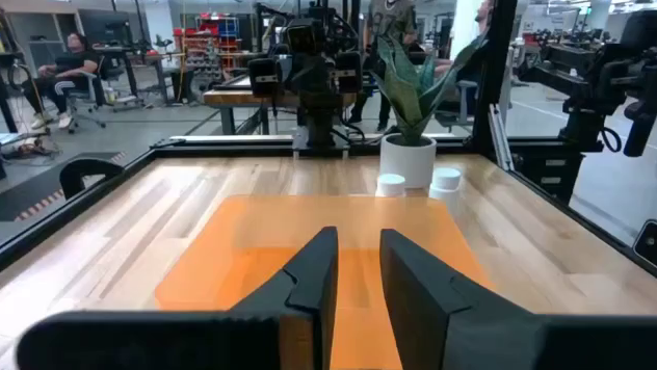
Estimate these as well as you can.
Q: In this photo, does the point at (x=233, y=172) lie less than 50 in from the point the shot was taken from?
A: yes
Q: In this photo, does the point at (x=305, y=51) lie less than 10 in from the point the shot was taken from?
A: no
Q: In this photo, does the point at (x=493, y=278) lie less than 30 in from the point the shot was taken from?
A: yes
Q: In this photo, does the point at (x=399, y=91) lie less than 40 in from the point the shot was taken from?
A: yes
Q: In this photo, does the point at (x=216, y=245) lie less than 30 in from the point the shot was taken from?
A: yes
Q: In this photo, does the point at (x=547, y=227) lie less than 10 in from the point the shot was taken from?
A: no
